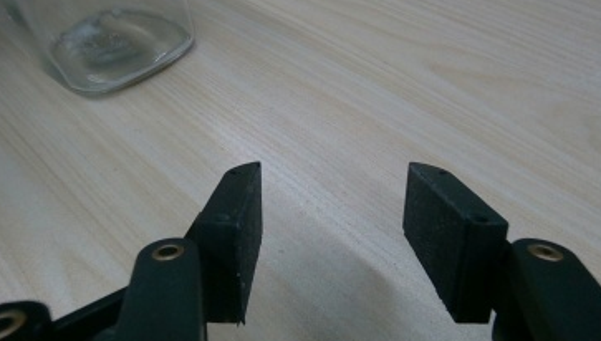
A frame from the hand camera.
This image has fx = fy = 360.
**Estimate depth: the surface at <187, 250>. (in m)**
Approximately 0.067 metres.

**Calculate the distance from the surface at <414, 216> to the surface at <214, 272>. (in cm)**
Around 5.2 centimetres, point to point.

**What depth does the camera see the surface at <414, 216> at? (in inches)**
I'd estimate 3.7 inches.

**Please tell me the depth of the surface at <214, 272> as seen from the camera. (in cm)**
Looks like 7.1 centimetres.

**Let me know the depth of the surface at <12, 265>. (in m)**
Roughly 0.120 metres from the viewpoint.

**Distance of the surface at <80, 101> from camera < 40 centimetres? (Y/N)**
Y

